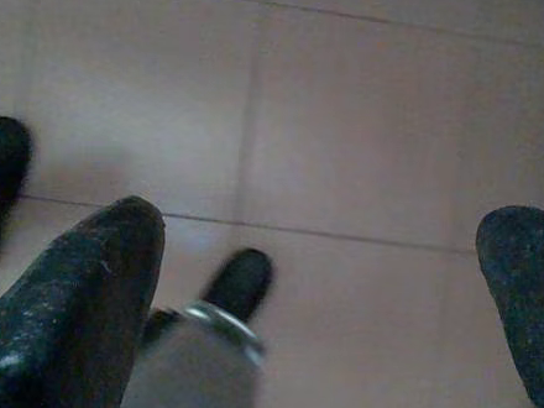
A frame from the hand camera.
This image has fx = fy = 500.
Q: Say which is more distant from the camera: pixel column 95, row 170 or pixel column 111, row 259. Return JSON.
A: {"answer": "pixel column 95, row 170"}
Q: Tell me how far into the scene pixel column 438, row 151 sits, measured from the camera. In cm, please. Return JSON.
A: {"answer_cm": 66.5}
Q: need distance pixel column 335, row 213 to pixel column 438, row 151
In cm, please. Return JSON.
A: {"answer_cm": 16.3}
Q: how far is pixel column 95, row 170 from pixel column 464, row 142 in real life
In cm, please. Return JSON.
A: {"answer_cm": 49.4}
